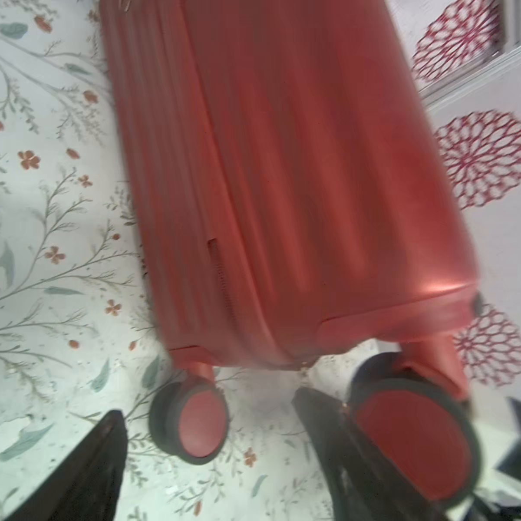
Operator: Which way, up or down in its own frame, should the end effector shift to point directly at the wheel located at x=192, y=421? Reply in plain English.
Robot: You'd move down.
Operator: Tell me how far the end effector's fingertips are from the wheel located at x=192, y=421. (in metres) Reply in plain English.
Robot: I estimate 0.149 metres.
